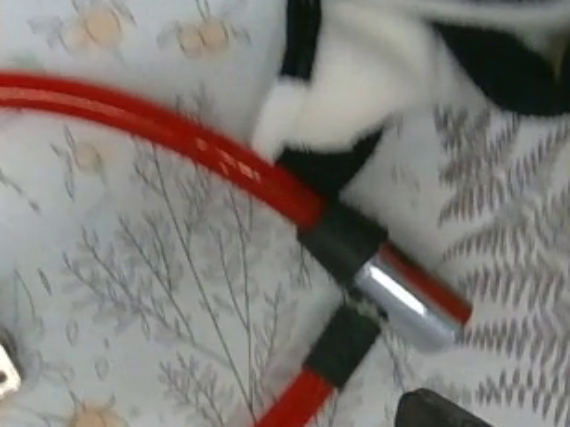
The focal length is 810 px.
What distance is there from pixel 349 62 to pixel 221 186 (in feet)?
0.198

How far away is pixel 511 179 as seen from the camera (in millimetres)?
297

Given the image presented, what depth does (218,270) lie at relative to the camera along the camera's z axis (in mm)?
270

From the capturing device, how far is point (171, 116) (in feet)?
0.843

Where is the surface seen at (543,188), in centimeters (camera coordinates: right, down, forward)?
(9.1, -0.8, 30.0)

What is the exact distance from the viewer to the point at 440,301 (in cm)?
26.6

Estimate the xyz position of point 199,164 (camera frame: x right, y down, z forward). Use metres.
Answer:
(-0.028, -0.015, 0.260)

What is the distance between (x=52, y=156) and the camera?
259 millimetres

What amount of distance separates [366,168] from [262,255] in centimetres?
4.7

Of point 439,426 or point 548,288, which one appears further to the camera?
point 548,288

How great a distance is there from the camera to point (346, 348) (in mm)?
260

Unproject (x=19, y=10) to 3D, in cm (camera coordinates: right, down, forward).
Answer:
(-8.6, -6.5, 25.8)

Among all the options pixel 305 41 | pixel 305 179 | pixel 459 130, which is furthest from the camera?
pixel 459 130

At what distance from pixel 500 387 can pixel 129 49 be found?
0.175 meters

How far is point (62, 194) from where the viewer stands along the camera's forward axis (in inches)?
10.19

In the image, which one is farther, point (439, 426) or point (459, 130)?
point (459, 130)

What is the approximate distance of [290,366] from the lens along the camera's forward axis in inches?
10.82

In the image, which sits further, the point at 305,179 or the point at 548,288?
the point at 548,288

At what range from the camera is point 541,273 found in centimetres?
29.9

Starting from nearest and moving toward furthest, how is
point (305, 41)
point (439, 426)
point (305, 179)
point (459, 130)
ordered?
point (439, 426), point (305, 41), point (305, 179), point (459, 130)

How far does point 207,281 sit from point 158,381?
0.123 ft

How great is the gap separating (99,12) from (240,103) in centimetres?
5.4

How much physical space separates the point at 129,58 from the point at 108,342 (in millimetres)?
94
